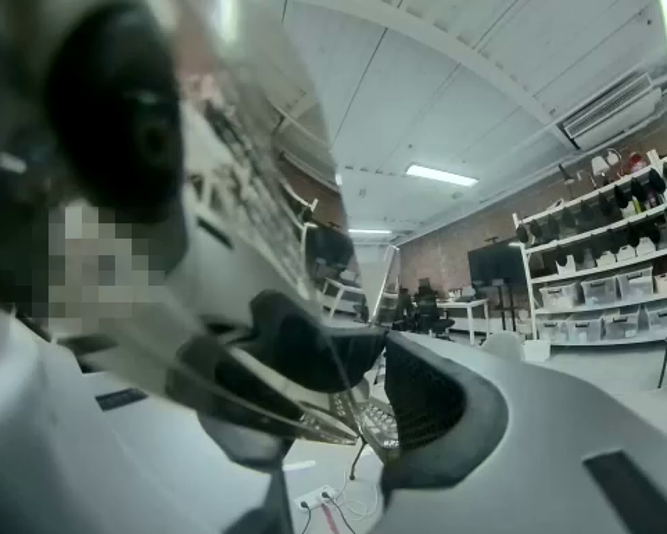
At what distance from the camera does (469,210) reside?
150.08 inches

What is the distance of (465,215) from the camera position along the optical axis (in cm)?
392.9

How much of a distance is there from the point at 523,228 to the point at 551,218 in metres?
0.431

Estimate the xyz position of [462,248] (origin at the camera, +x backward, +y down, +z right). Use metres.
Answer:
(-4.079, -0.323, 2.827)

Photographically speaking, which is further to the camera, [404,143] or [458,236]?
[458,236]

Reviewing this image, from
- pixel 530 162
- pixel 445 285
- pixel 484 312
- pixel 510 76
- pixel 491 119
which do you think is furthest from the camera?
pixel 445 285

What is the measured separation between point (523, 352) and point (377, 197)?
11.263 feet

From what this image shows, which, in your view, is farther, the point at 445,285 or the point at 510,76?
the point at 445,285

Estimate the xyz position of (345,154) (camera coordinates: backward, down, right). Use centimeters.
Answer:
(-249.5, -147.8, 14.5)

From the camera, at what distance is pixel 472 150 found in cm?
227.8

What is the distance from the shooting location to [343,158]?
8.483ft

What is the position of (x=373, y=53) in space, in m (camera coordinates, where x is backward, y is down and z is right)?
(-1.110, -1.670, 0.281)

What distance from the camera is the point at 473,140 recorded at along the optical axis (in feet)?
6.794

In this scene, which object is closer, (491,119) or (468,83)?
(468,83)

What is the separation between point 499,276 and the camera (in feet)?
9.739

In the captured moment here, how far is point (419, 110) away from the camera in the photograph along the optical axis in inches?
66.35

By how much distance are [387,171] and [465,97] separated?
157.2cm

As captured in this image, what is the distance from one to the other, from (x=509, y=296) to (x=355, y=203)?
3374 mm

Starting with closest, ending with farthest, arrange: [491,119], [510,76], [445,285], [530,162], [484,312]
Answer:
[510,76], [491,119], [530,162], [484,312], [445,285]

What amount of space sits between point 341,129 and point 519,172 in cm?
329.9

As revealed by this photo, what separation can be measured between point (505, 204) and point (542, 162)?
101.9 centimetres

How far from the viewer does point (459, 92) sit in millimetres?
1376

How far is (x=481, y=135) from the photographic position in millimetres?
1939
